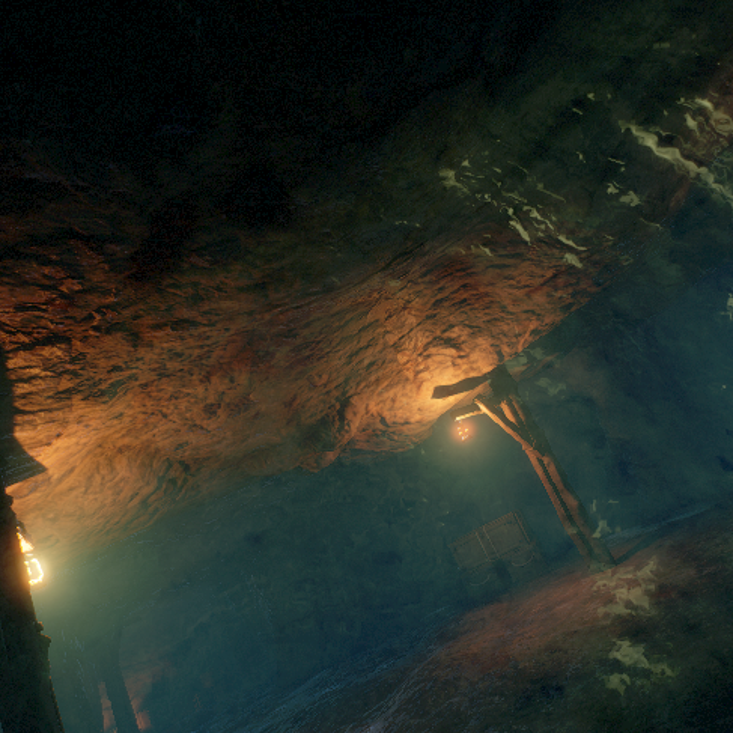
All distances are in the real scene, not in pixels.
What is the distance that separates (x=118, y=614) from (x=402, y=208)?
55.4 ft

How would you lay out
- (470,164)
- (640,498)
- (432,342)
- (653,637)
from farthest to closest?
1. (640,498)
2. (432,342)
3. (653,637)
4. (470,164)

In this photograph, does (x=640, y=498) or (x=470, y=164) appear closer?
(x=470, y=164)

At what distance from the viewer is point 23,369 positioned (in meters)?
4.51

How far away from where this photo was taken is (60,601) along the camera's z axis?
42.0 feet

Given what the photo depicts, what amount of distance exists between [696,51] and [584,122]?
3.58 feet

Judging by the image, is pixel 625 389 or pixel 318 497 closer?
pixel 625 389

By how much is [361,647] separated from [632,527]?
8.60 meters

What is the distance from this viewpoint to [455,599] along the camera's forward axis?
13983mm

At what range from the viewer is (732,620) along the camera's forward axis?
4.19 metres

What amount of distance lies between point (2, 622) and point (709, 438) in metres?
15.4

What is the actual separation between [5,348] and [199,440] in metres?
4.39

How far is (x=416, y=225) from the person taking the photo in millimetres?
5171

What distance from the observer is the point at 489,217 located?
6060 mm

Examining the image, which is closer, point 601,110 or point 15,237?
point 15,237

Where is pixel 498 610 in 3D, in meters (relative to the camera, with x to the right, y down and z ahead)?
(2.93, 5.38, 9.94)

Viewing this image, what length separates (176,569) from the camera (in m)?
14.5

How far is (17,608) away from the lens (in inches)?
172

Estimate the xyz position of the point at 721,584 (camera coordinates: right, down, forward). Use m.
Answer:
(4.53, 2.77, 5.50)

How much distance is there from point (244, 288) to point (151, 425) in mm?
3772

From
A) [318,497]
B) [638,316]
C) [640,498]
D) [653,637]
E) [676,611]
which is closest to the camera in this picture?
[653,637]

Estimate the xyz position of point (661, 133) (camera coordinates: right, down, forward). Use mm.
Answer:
(3250, -2545, 5246)

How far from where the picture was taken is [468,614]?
1067 centimetres
